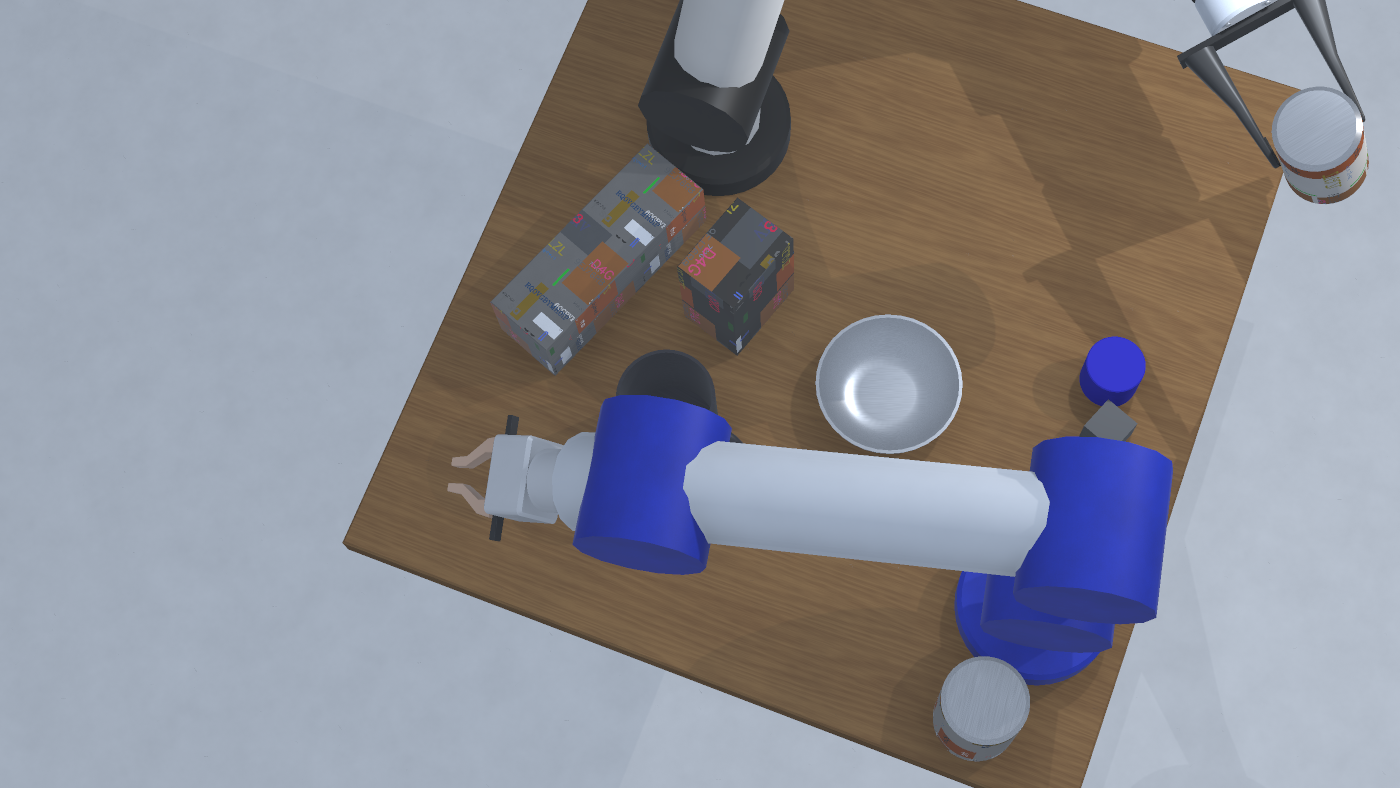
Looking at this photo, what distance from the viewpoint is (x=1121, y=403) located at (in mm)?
1820

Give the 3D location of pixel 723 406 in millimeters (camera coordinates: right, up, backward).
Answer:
(22, -12, -1844)

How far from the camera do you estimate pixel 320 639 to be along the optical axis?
8.907 ft

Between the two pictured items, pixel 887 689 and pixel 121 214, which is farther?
pixel 121 214

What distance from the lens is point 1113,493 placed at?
4.750 ft

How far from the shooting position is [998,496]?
1474 millimetres

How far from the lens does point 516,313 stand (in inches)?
71.01

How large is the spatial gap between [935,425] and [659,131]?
0.389 metres

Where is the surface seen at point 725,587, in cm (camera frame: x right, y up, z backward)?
(2.3, -17.5, -179.1)

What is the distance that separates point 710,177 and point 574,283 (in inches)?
6.97

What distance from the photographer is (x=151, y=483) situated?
279.6 cm

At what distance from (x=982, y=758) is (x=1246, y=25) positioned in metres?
0.653

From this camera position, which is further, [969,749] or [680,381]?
[680,381]

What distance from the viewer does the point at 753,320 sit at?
182.4cm

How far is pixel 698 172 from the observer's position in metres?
1.881

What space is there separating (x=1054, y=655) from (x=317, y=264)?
1.512 metres

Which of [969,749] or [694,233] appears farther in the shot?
[694,233]

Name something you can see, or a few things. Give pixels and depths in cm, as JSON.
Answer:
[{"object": "can", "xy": [1321, 144], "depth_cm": 149.2}, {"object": "block", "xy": [1109, 424], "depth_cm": 178.6}]
